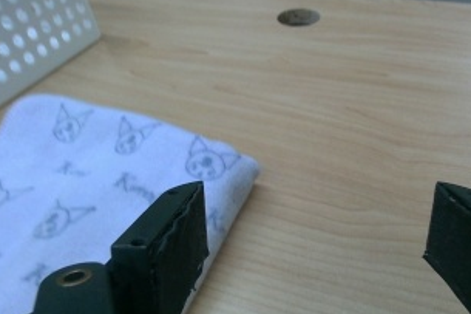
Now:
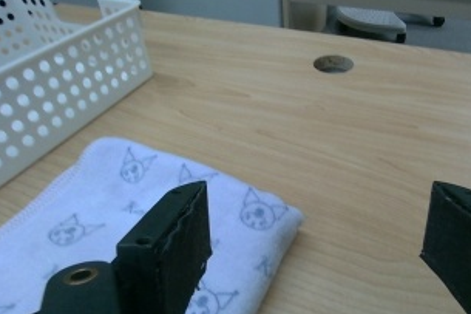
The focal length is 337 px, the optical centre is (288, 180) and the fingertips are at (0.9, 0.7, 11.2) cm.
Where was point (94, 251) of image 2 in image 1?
[20, 216]
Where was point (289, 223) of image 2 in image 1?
[242, 172]
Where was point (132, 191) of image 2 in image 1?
[67, 150]
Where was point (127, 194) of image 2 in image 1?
[61, 154]
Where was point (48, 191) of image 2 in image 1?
out of view
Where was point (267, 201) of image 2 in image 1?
[217, 150]
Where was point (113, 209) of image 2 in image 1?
[44, 171]
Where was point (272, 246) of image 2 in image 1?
[222, 197]
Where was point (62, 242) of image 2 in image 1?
out of view
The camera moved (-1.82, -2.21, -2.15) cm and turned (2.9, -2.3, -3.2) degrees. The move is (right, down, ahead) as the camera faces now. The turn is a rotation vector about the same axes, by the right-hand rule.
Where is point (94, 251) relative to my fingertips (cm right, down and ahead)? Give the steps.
In image 1: (20, 216)
Lens distortion: small
Corrected for the turn = (20, 216) rotated by (-2.9, 2.3, 3.2) degrees = (38, 218)
Disparity in x = 38 - 94 = -56 px
Pixels from centre = 38 - 288 = -250 px
Depth = (focal length · move right - pixels from centre · move ahead) / disparity = (337 · (-1.82) - (-250) · (-2.15)) / (-56) = (-613.34 - 537.5) / (-56) = -1150.84 / (-56) = 20.6 cm
Right of the camera = (x - centre x) · depth / focal length = (94 - 288) · 20.6 / 337 = -11.9 cm
Down from the camera = (y - centre y) · depth / focal length = (251 - 180) · 20.6 / 337 = 4.3 cm
From the fingertips = (right, down, depth) - fingertips = (-11.9, 4.3, 20.6) - (0.9, 0.7, 11.2) = (-12.8, 3.6, 9.4) cm
Would the fingertips close on that exact spot? no
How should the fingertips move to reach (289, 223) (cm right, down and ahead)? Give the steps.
In image 1: (242, 172)
Lens distortion: small
Corrected for the turn = (242, 172) rotated by (-2.9, 2.3, 3.2) degrees = (256, 187)
Disparity in y = 187 - 223 = -36 px
Pixels from centre = 187 - 180 = 7 px
Depth = (focal length · move down - pixels from centre · move ahead) / disparity = (337 · (-2.21) - 7 · (-2.15)) / (-36) = (-744.77 - (-15.05)) / (-36) = -729.72 / (-36) = 20.3 cm
Right of the camera = (x - centre x) · depth / focal length = (289 - 288) · 20.3 / 337 = 0.1 cm
Down from the camera = (y - centre y) · depth / focal length = (223 - 180) · 20.3 / 337 = 2.6 cm
From the fingertips = (right, down, depth) - fingertips = (0.1, 2.6, 20.3) - (0.9, 0.7, 11.2) = (-0.8, 1.9, 9.1) cm
Would the fingertips close on that exact spot? no
